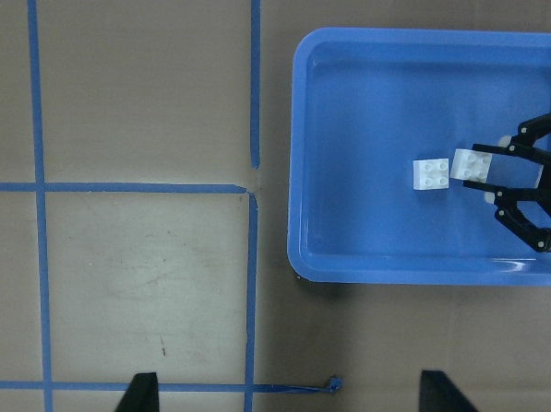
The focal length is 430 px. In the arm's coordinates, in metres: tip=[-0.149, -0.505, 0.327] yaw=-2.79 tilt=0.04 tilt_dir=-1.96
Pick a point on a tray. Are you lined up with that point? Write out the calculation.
Tray: pixel (386, 99)
Spot straight below the gripper: (263, 248)
Error right in the picture ~ 0.138 m
Error up in the picture ~ 0.165 m
Picture right, in the arm's axes = (cos(yaw), sin(yaw)) = (cos(-2.79), sin(-2.79)) = (-0.939, -0.344)
Picture up, in the arm's axes = (-sin(yaw), cos(yaw)) = (0.344, -0.939)
Move = error right * picture right + error up * picture up = 0.138 * (-0.939, -0.344) + 0.165 * (0.344, -0.939) = (-0.073, -0.202) m
New position = tip + move = (-0.149, -0.505) + (-0.073, -0.202) = (-0.222, -0.707) m
Distance to move = sqrt((-0.073)**2 + (-0.202)**2) = 0.215 m
Lined up (within 0.02 m)? 0.215 >= 0.02, so no
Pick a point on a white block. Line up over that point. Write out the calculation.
White block: pixel (431, 172)
Spot straight below the gripper: (263, 248)
Error right in the picture ~ 0.184 m
Error up in the picture ~ 0.083 m
Picture right, in the arm's axes = (cos(yaw), sin(yaw)) = (cos(-2.79), sin(-2.79)) = (-0.939, -0.344)
Picture up, in the arm's axes = (-sin(yaw), cos(yaw)) = (0.344, -0.939)
Move = error right * picture right + error up * picture up = 0.184 * (-0.939, -0.344) + 0.083 * (0.344, -0.939) = (-0.144, -0.141) m
New position = tip + move = (-0.149, -0.505) + (-0.144, -0.141) = (-0.293, -0.646) m
Distance to move = sqrt((-0.144)**2 + (-0.141)**2) = 0.202 m
Already lined up (within 0.02 m)? 0.202 >= 0.02, so no
